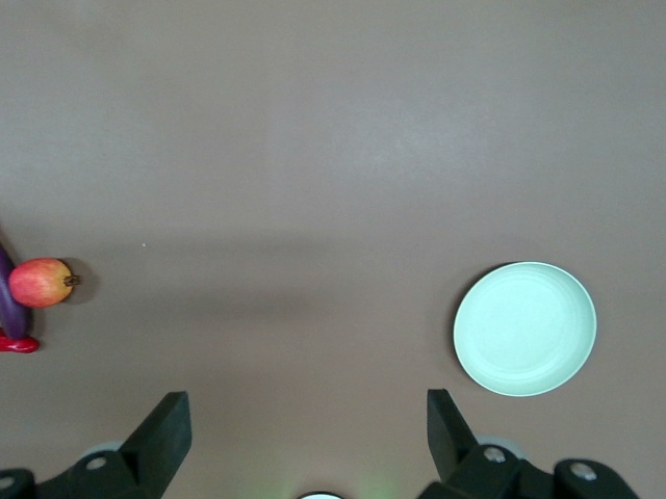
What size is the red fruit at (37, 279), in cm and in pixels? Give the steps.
Real size ≈ 7.7 cm
Opposite edges: (22, 264), (60, 301)
Apparent size = sqrt((60 - 22)^2 + (301 - 264)^2) = 53 px
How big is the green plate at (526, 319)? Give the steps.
Real size ≈ 22.6 cm
Opposite edges: (454, 329), (595, 329)
Apparent size = 595 - 454 = 141 px
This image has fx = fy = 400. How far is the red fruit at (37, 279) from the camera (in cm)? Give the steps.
Distance from the camera = focal length * real size / apparent size = 400 * 7.7 / 53 = 58.1 cm
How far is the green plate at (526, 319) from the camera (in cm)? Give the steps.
Distance from the camera = focal length * real size / apparent size = 400 * 22.6 / 141 = 64.1 cm
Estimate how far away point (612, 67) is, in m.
0.59
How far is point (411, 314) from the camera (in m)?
0.66
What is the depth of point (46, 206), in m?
0.65
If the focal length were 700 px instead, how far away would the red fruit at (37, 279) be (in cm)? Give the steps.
Distance from the camera = focal length * real size / apparent size = 700 * 7.7 / 53 = 101.7 cm
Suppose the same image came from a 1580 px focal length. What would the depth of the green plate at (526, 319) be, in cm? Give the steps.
Distance from the camera = focal length * real size / apparent size = 1580 * 22.6 / 141 = 253.2 cm
